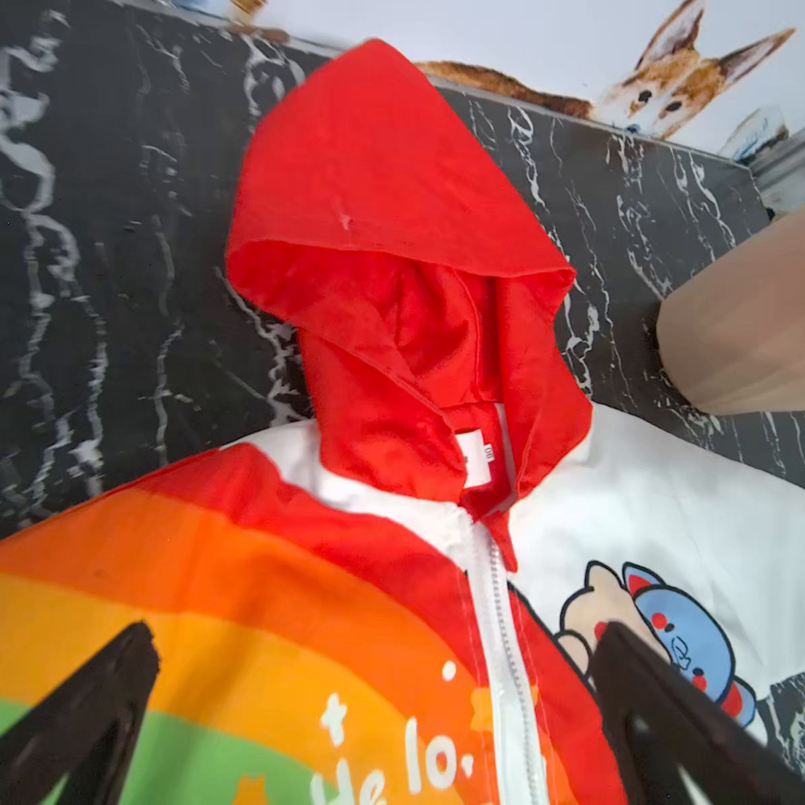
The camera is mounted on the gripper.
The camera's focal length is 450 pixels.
Input: how do i move the hand so it points straight at the hood seen at (390,247), left/right and up/down
Report lengths in centimetres.
Output: Right 0.5 cm, up 4.4 cm.
Input: how do i move the hand so it points straight at the zip seen at (520,764), left/right and up/down
Report lengths in centimetres.
Output: Right 7.1 cm, down 17.1 cm.
Input: The plant pot seen at (762,342) — how far ahead of the fingertips along the approach axis in centimetres?
Output: 22.1 cm.
Input: In the direction the gripper is pointing, how far off is the hood seen at (390,247) in centimetres?
Output: 18.9 cm.
Input: The zip seen at (520,764): how far in front of the fingers, along the direction the hand points in centimetres?
Output: 6.1 cm.
Input: From the wrist camera, does the plant pot seen at (762,342) show up left or right of the gripper?
Output: Right.
